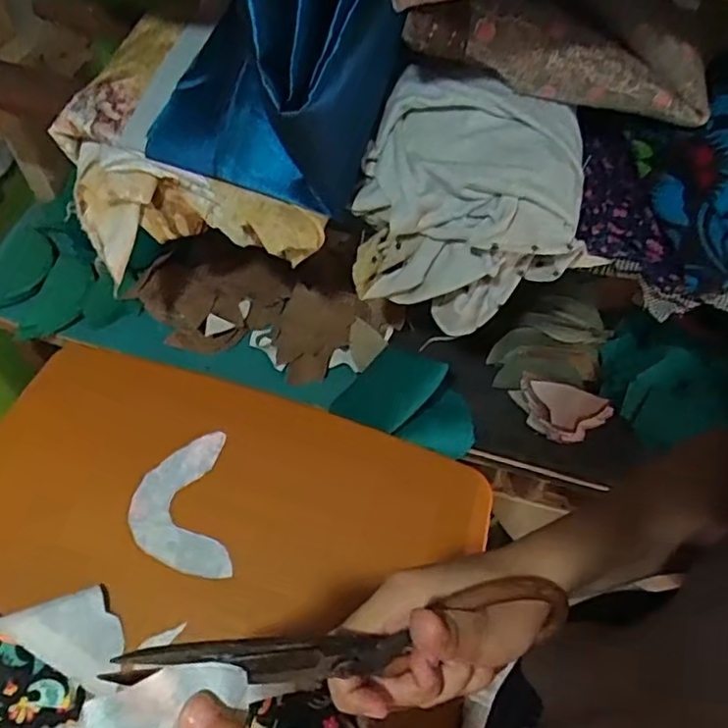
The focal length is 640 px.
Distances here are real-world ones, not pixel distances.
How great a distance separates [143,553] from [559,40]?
1.770 ft

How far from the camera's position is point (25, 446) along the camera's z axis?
57.7 centimetres

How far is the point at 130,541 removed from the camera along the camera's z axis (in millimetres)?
566

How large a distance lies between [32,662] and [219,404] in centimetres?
26.1

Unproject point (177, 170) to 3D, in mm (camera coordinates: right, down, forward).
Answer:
(-159, -165, 543)

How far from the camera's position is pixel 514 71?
1.639ft

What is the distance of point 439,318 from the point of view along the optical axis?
0.606 metres

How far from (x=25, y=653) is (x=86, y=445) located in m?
0.178

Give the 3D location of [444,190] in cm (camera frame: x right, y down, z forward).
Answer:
(6.4, -13.8, 50.7)

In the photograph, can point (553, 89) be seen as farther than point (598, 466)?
No

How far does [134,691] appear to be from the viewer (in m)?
0.219

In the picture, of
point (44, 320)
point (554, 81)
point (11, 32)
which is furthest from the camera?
point (44, 320)

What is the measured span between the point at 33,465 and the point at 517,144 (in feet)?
1.641

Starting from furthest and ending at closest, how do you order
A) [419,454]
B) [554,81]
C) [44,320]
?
[44,320]
[419,454]
[554,81]

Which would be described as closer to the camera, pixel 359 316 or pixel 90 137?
pixel 90 137

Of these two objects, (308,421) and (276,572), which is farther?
(308,421)

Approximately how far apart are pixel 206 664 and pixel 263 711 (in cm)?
29.3

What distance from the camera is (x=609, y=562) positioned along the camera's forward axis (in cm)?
32.8

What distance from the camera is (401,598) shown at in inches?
11.38

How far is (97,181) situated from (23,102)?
0.601 ft

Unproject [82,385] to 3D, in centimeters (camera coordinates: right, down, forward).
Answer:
(-26.5, 2.0, 60.0)

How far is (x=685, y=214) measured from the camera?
19.71 inches

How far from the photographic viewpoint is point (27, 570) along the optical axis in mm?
534
